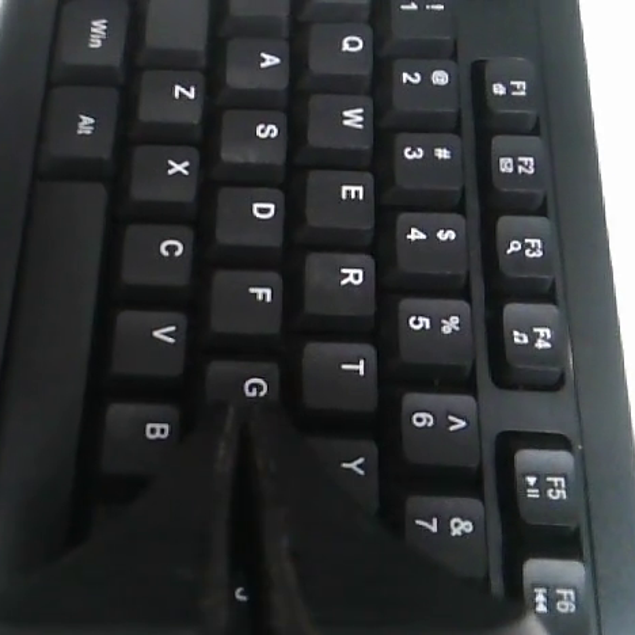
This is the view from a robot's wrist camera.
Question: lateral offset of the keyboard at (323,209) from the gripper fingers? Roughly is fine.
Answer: It comes to 2 cm right.

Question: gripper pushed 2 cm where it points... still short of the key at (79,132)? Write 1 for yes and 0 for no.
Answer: 1

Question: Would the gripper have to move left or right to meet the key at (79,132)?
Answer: Left, no doubt.

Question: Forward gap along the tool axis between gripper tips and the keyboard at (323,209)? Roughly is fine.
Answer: That'd be 4 cm.

